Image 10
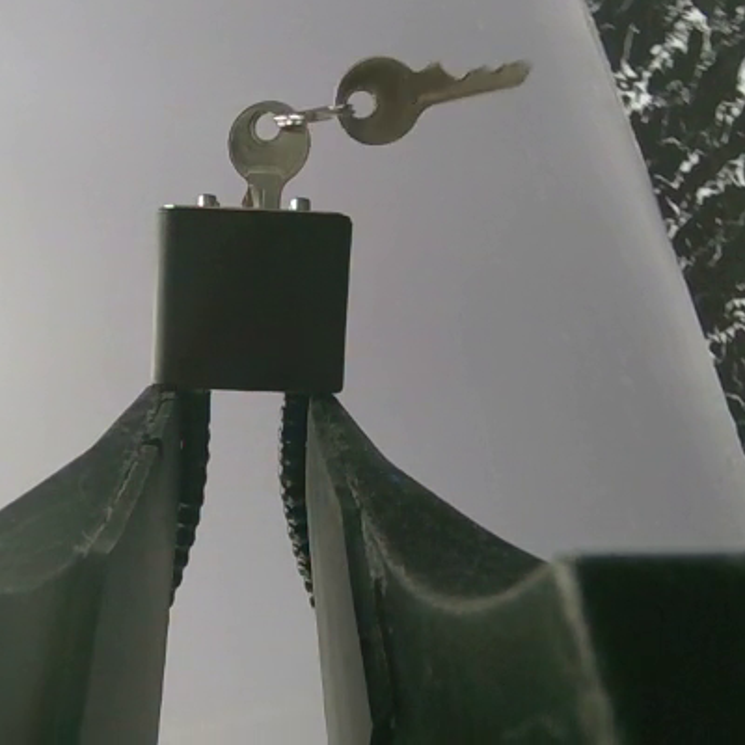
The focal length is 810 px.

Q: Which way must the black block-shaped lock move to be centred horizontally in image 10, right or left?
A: right
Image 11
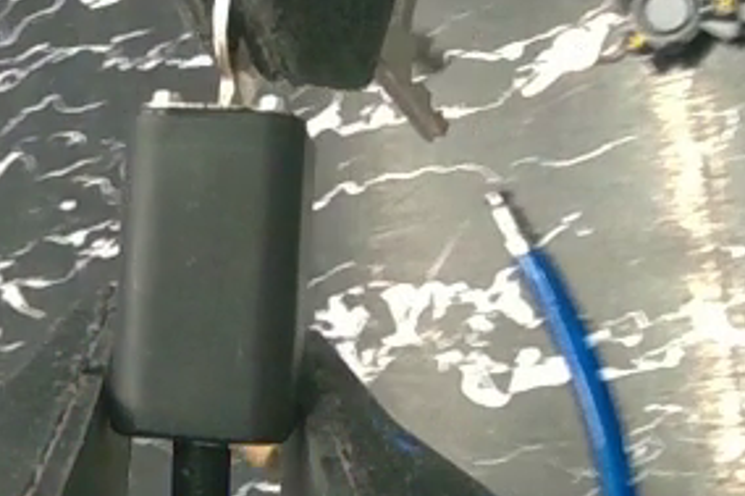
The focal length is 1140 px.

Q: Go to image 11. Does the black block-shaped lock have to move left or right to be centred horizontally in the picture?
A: right
